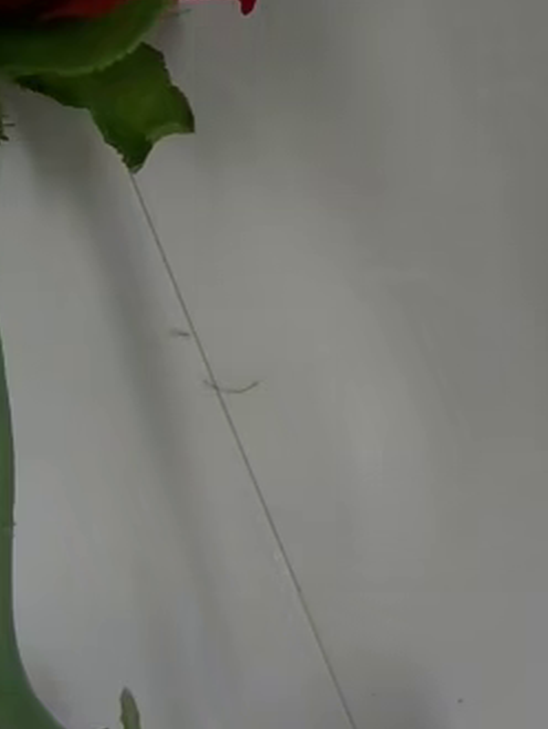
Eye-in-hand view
The spot at pixel (308, 244) appears at a camera distance of 5.1 inches.
Measured from the camera, the spot at pixel (334, 65) is 5.0 inches away.
In this image, the depth of the spot at pixel (376, 400) is roughly 5.4 inches.
The spot at pixel (480, 191) lies at roughly 5.4 inches from the camera.
From where the picture was taken, the spot at pixel (113, 365) is about 4.9 inches away.
Measured from the camera, the spot at pixel (405, 40) is 5.1 inches away.
The estimated depth of the spot at pixel (480, 473) from the camera is 5.6 inches.
